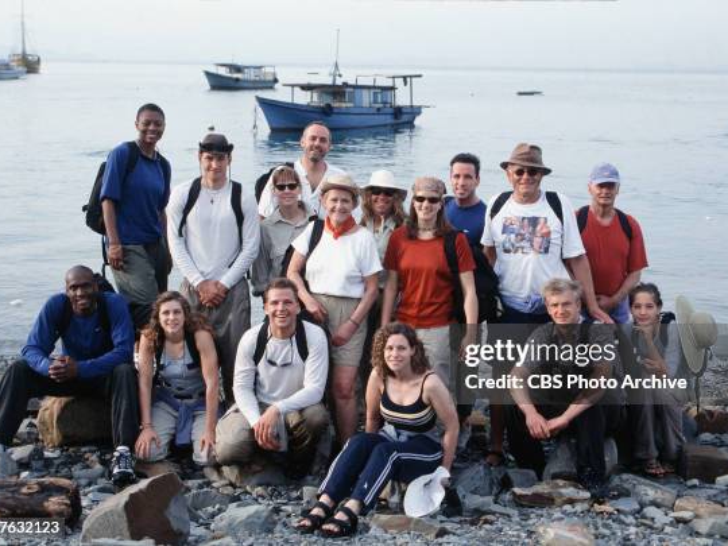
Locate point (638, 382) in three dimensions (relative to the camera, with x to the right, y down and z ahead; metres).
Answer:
(1.85, 0.74, 6.80)

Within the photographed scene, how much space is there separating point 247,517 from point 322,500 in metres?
0.44

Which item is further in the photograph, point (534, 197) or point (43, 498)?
point (534, 197)

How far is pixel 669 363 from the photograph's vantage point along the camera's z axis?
692cm

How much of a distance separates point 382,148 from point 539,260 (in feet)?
138

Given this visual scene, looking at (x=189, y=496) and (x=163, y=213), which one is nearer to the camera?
(x=189, y=496)

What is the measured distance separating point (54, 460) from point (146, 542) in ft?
7.08

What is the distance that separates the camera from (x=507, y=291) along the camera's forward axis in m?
6.96

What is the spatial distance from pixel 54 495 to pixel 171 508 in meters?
0.70

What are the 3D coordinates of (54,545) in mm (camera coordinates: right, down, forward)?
(-1647, 1450, 5389)

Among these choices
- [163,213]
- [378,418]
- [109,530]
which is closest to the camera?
[109,530]

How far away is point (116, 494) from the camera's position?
618 centimetres

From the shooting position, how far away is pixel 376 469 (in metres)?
6.02

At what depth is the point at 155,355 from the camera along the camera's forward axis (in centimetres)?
688

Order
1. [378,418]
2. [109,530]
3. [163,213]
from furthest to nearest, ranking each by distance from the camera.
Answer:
[163,213]
[378,418]
[109,530]

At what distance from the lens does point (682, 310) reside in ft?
24.2

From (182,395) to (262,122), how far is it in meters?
57.9

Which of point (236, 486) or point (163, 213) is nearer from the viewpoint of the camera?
point (236, 486)

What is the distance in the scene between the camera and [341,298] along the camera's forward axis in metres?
6.86

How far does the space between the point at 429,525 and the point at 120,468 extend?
2.09 metres

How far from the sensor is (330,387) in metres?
6.98

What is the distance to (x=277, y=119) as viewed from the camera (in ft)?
175

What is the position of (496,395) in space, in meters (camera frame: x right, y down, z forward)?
(0.91, 0.84, 6.87)
